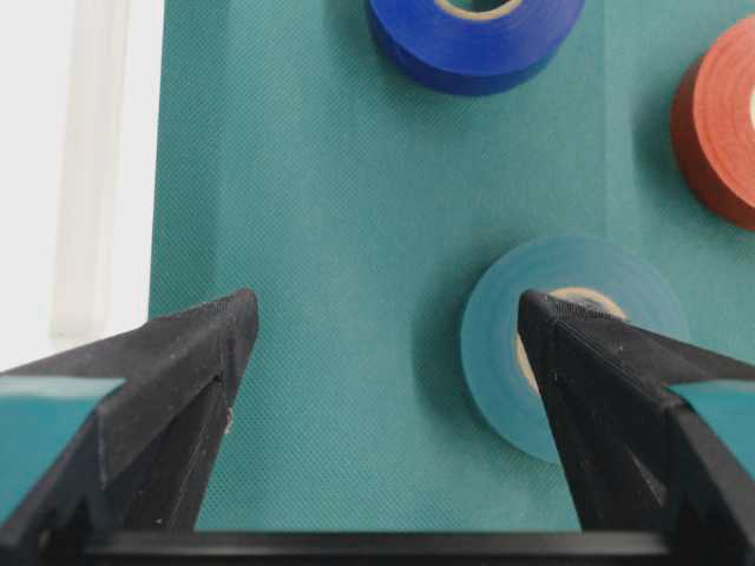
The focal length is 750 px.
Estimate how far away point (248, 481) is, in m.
0.234
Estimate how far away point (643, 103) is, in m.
0.260
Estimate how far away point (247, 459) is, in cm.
23.5
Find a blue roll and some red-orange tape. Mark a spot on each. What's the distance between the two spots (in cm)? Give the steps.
Blue roll: pixel (460, 52), depth ≈ 24.2 cm
Red-orange tape: pixel (714, 105), depth ≈ 24.1 cm
Difference across the image ≈ 8.4 cm
Depth difference = 24.2 - 24.1 = 0.1 cm
Total distance = √(difference across the image² + depth difference²) = √(8.4² + 0.1²) = 8.4 cm
